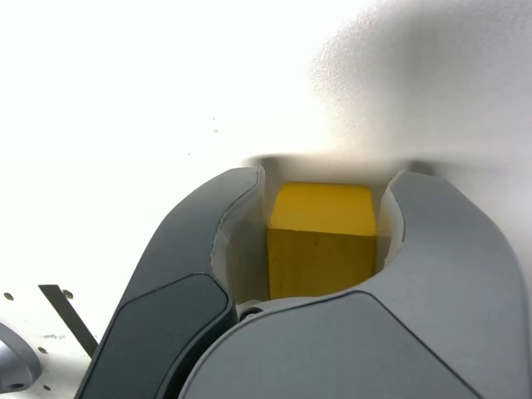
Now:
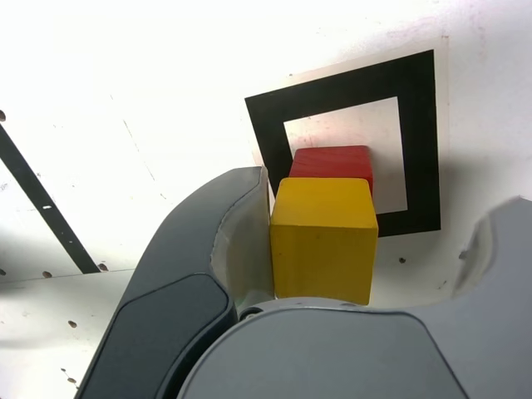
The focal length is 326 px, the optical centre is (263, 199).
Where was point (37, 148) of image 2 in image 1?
[98, 320]
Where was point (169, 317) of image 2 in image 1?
on the gripper
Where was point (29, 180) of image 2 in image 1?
[86, 338]
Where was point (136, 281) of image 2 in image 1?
on the gripper
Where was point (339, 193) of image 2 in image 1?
moved
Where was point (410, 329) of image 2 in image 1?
on the gripper
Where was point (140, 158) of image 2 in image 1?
hidden
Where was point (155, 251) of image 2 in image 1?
on the gripper
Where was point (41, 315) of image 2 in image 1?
out of view
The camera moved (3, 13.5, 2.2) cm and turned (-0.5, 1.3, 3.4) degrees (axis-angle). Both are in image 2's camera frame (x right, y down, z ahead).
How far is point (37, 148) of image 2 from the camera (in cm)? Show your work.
In image 1: (98, 320)
Lens distortion: small
Corrected for the turn = (98, 320) rotated by (0.5, -1.3, -3.4) degrees = (97, 328)
Parallax in y = 328 - 148 = 180 px
Pixels from centre = 328 - 199 = 129 px
Depth = (focal length · move down - pixels from centre · move ahead) / parallax = (326 · 13.5 - 129 · 2.2) / 180 = (4401 - 283.8) / 180 = 4117.2 / 180 = 22.9 cm
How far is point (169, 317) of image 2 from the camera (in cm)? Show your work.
In image 1: it moves with the camera, so can't triangulate
Estimated depth ≈ 6.6 cm
